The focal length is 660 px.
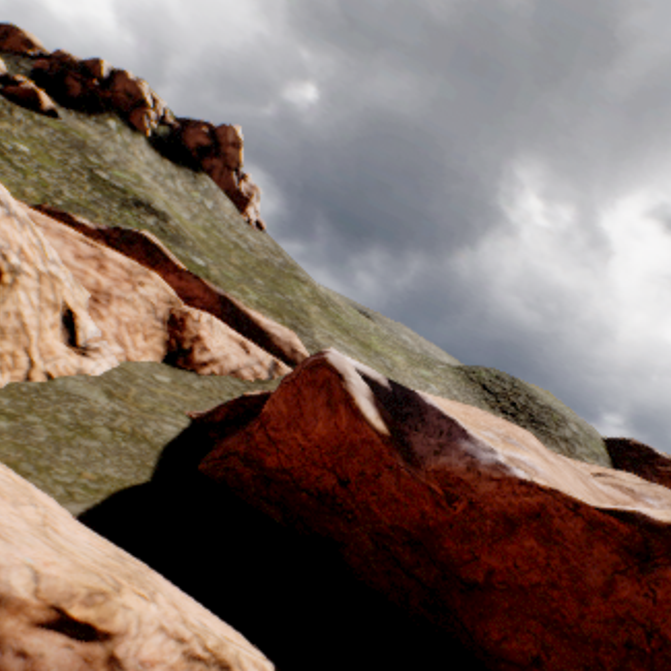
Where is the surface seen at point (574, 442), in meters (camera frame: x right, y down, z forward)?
(21.37, 9.63, 55.51)

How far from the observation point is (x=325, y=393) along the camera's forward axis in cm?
1881

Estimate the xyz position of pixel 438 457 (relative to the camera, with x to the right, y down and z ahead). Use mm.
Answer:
(2748, 3237, 16808)

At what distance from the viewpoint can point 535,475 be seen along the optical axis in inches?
628

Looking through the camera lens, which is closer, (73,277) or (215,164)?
(73,277)

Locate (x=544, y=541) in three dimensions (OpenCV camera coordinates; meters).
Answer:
(4.97, 4.93, 14.68)

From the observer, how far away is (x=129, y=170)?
6179 cm

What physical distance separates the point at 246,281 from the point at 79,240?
840 inches

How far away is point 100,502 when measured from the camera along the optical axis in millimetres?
17451

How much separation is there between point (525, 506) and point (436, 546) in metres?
2.84

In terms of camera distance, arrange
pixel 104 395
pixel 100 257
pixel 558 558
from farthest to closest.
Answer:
pixel 100 257 → pixel 104 395 → pixel 558 558

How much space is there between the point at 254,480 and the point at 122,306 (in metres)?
11.9

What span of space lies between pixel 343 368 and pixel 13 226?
11.7m

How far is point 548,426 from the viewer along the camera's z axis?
5582 centimetres

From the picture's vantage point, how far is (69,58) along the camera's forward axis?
232 feet

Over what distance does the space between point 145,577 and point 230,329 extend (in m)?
22.5

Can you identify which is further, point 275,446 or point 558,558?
point 275,446

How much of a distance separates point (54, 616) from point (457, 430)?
412 inches

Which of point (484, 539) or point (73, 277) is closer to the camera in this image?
point (484, 539)

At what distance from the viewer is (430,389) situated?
5322cm

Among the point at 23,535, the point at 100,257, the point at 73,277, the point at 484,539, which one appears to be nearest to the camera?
the point at 23,535

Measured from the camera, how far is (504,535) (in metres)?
15.2

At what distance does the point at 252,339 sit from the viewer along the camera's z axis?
37.4m
